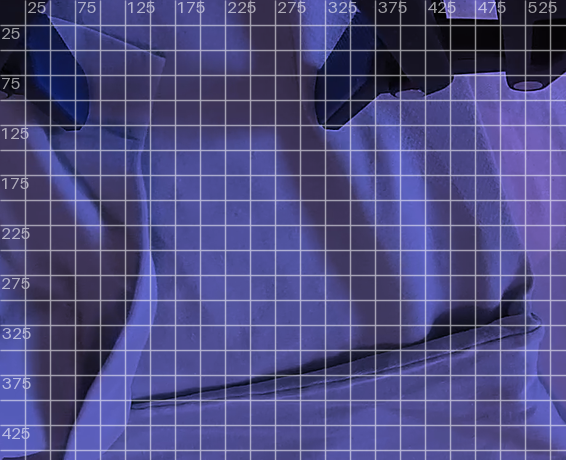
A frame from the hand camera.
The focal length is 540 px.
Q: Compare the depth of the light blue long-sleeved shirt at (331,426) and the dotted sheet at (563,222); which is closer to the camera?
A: The dotted sheet, I think.
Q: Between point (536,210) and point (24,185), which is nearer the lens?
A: I'd say point (24,185).
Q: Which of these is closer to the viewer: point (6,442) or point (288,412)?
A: Should be point (6,442).
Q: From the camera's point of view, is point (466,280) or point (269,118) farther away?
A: Point (466,280) is further away.
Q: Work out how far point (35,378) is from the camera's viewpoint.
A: Maybe 8.1 in.
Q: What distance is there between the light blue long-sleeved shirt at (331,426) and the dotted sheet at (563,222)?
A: 5.4 in
